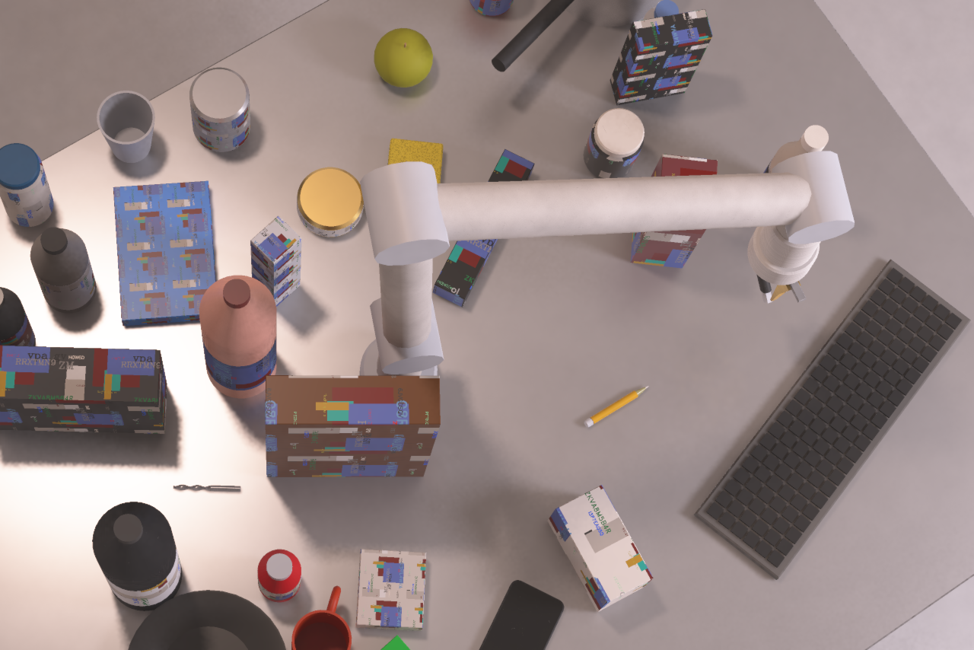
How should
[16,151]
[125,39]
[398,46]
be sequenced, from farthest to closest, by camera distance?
[125,39]
[398,46]
[16,151]

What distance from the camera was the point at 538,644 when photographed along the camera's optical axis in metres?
2.515

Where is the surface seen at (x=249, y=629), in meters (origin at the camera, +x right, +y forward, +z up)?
(-0.285, 2.484, -0.366)

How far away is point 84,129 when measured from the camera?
352.6cm

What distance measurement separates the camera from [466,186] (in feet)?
6.587

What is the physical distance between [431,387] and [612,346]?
40.2cm

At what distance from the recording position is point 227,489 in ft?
8.306

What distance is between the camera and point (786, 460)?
2.601 meters

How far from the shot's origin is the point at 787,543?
257.1 centimetres

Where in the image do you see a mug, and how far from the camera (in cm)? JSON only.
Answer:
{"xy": [323, 629], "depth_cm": 249.9}

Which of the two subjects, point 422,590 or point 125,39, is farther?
point 125,39

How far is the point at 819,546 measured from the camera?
2591 mm

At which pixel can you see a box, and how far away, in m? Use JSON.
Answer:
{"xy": [660, 56], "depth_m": 2.595}

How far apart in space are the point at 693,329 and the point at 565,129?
1.028 feet

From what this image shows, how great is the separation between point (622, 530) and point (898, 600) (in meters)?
0.374

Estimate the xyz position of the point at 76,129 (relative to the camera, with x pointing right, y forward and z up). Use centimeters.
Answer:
(-70.0, 352.4, 33.4)

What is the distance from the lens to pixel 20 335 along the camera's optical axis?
8.094ft

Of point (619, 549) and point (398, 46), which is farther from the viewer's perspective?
point (398, 46)

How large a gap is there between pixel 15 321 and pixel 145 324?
0.671 feet
